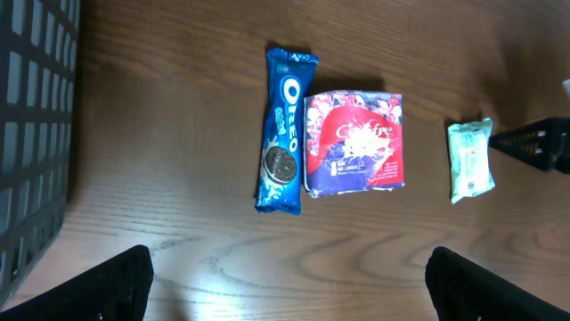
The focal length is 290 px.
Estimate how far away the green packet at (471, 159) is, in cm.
47.4
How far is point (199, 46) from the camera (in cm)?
32.8
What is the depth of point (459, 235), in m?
0.49
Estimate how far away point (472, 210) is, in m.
0.50
